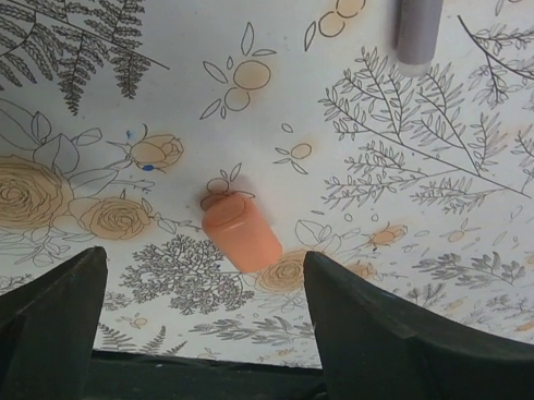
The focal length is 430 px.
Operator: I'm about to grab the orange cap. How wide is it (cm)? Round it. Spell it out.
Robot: Two centimetres
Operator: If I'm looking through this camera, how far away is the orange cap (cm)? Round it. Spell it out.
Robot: Eighteen centimetres
